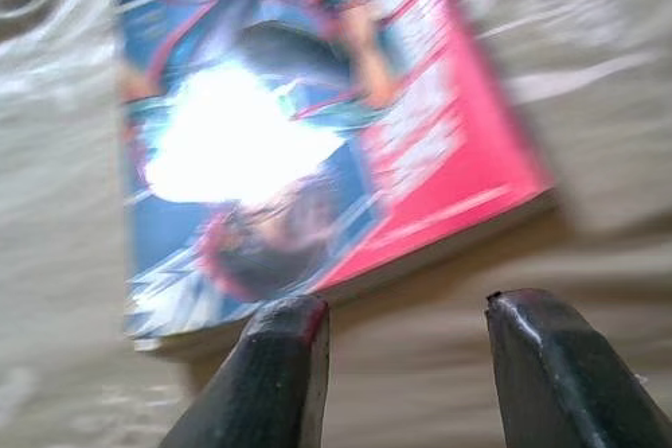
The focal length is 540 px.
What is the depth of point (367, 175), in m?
0.184
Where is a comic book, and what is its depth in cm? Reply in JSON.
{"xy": [320, 129], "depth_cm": 19.6}
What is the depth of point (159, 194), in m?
0.212
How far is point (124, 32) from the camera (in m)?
0.247
